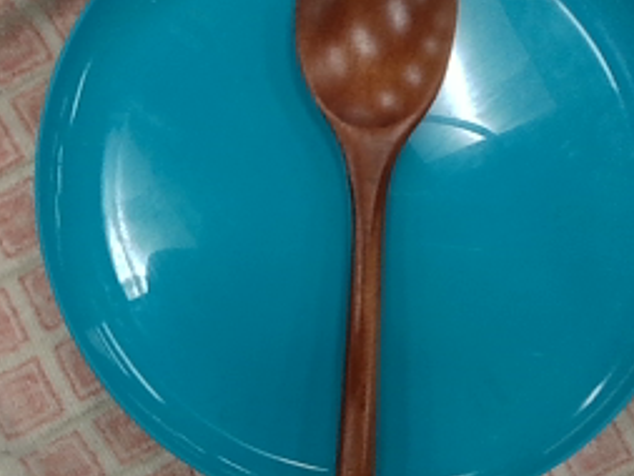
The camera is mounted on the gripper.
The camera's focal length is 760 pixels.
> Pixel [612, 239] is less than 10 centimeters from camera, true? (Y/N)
N
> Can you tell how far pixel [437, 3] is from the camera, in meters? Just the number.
0.19
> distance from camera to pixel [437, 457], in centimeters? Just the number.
21
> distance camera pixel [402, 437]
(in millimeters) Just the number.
210
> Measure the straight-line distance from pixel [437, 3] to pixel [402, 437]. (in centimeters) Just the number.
11
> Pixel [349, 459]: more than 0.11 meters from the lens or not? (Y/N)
Y
